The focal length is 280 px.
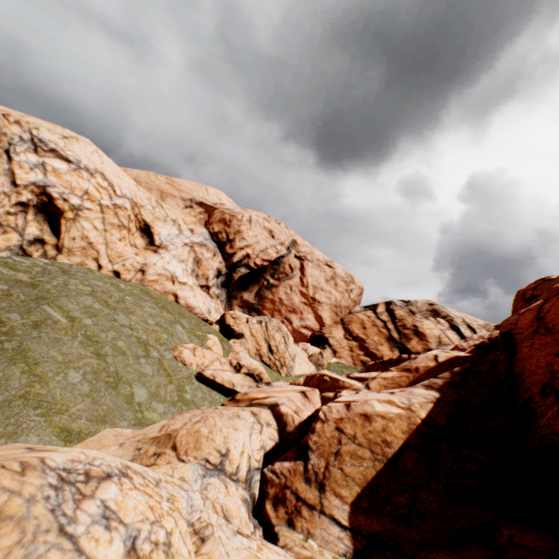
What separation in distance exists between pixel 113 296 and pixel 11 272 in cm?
600

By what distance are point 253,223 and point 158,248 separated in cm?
1411

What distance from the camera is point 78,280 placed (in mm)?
20547

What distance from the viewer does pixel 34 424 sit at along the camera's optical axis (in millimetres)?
10406

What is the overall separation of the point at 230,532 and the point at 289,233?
1612 inches

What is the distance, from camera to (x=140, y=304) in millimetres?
22750

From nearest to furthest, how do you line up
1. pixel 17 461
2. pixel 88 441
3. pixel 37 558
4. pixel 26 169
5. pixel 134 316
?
pixel 37 558, pixel 17 461, pixel 88 441, pixel 134 316, pixel 26 169

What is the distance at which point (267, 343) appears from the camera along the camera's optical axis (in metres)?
28.1

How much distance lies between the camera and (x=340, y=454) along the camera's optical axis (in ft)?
36.3

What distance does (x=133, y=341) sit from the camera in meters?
17.5

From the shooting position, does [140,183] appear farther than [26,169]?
Yes

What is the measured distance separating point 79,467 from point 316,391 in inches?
655

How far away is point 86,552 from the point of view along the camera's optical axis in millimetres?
3404

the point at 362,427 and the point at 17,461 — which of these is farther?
the point at 362,427

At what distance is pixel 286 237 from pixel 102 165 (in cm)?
2471

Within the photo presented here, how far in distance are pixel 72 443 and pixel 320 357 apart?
27.6 metres

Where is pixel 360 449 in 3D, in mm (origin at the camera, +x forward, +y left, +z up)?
(11203, -3238, -6809)

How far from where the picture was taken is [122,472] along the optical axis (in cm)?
524

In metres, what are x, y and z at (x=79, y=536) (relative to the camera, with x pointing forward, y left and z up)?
(3.50, 2.50, -3.22)

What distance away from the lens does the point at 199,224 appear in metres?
38.6

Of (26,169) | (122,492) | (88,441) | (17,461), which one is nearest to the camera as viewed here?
(17,461)

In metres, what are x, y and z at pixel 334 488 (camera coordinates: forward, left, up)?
(10.29, -2.04, -7.70)

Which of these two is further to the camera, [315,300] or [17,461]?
[315,300]
